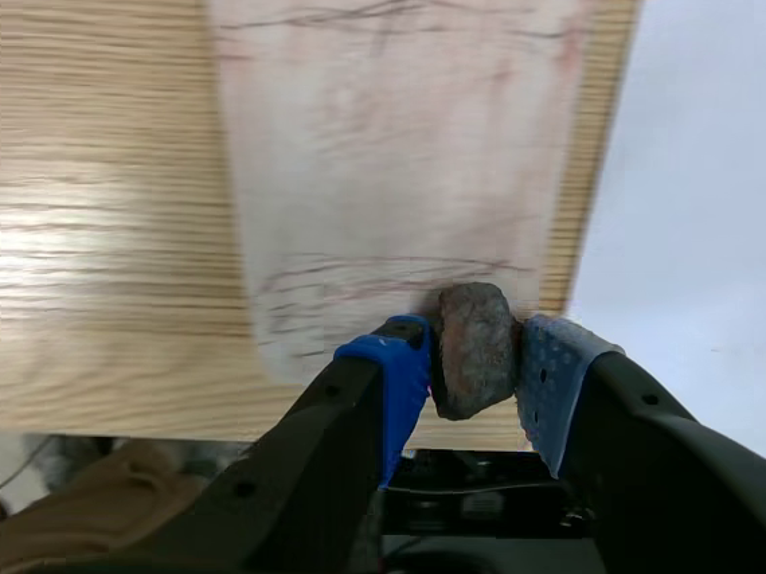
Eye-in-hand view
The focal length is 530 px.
width of the brownish-red mineral (inches) = 0.9
nearer the camera, the brownish-red mineral or the whitish streak plate = whitish streak plate
